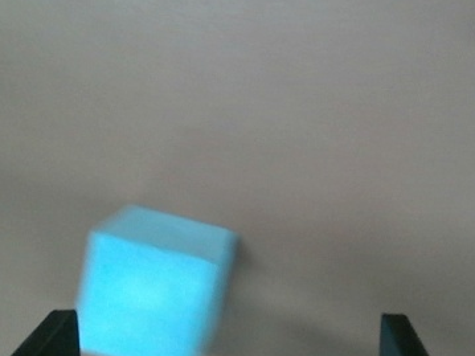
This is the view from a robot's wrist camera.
With respect to the gripper, is the block seen at <156, 267> located on the left or on the right?
A. right
B. left

B

Ignoring left-right and up-down, how far ahead of the fingers along the approach axis is the block seen at <156, 267>?
A. 79 millimeters
B. 42 millimeters
C. 147 millimeters

A

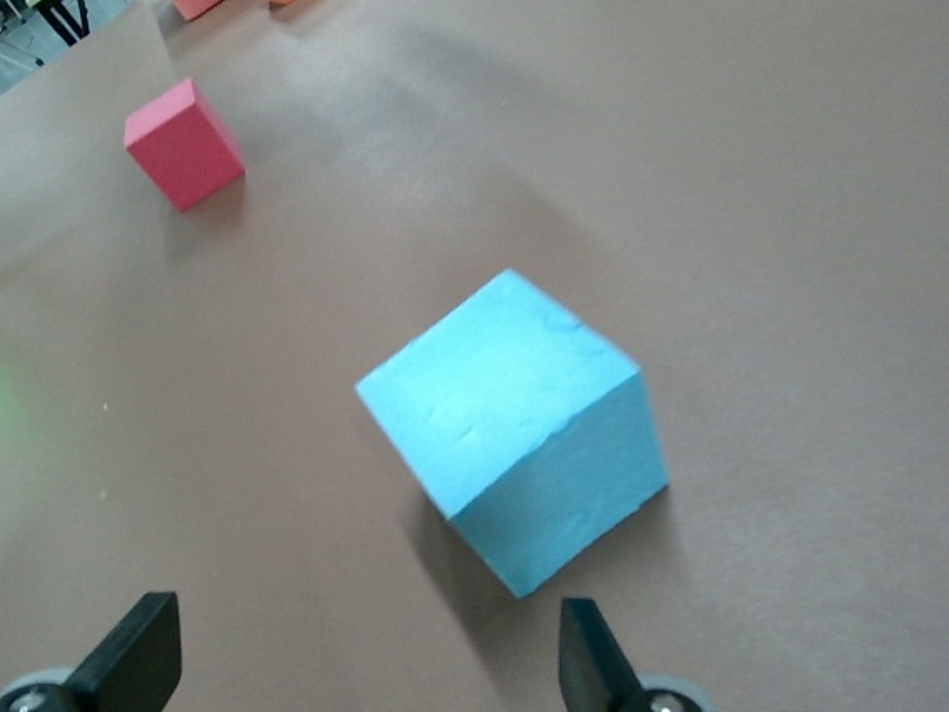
With respect to the gripper, is the block seen at <512, 410> located on the left or on the right?
A. right
B. left

A

Ignoring left-right and up-down, how far ahead of the fingers along the approach axis is the block seen at <512, 410>?
A. 20 millimeters
B. 9 millimeters

B

